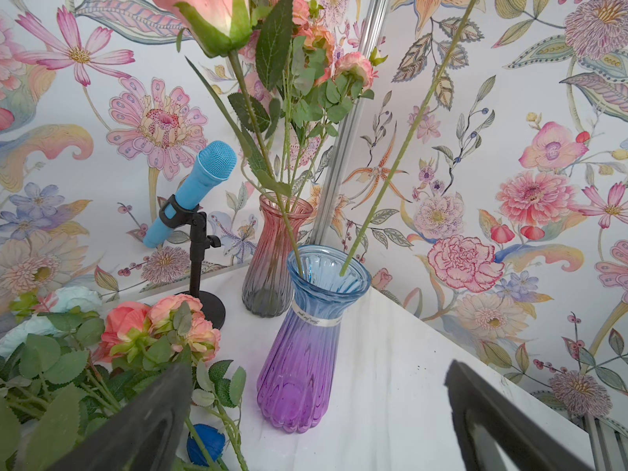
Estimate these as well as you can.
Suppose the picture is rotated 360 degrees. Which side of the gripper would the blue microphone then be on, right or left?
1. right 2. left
2. left
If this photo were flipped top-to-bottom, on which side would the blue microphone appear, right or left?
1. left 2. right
1. left
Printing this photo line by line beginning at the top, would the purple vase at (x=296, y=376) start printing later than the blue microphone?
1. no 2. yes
2. yes
